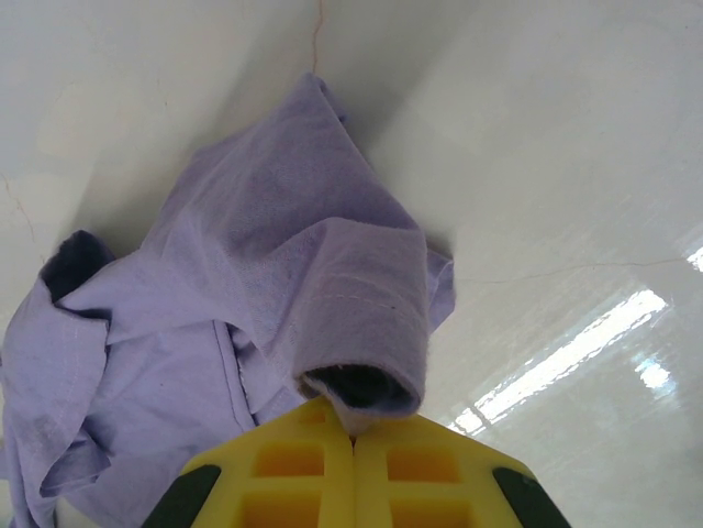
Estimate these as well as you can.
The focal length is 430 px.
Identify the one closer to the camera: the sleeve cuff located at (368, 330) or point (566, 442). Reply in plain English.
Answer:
Going with the sleeve cuff located at (368, 330).
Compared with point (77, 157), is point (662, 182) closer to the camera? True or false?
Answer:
True.
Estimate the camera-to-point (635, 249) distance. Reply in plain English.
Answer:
The camera is 17.2 centimeters from point (635, 249).
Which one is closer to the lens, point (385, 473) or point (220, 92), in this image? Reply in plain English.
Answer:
Point (385, 473) is closer.
